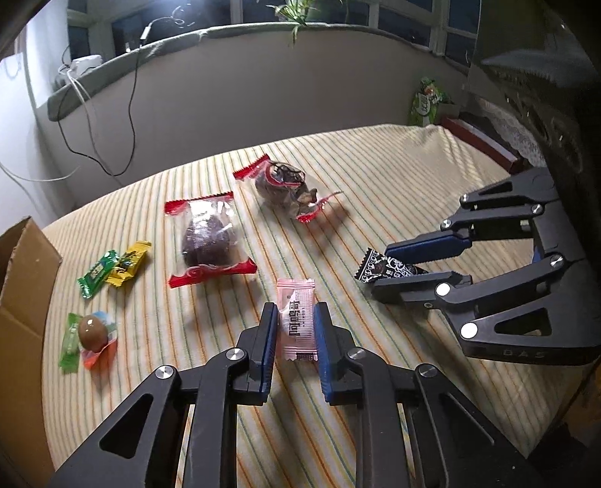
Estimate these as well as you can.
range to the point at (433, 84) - 59.9 centimetres
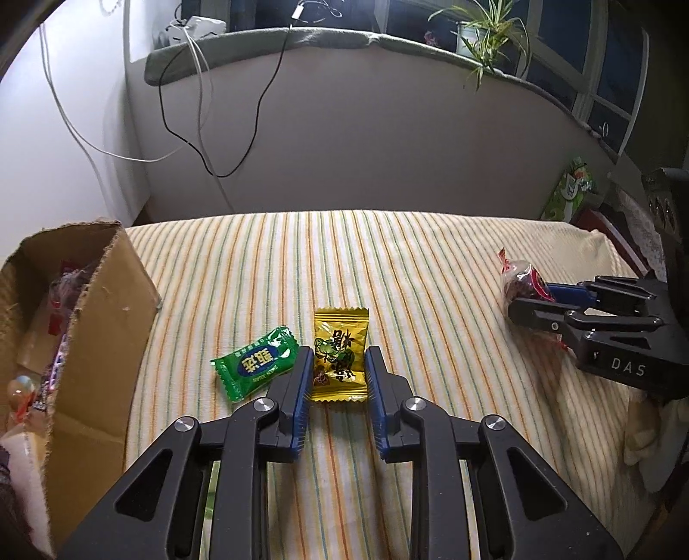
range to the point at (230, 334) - 14.0 centimetres
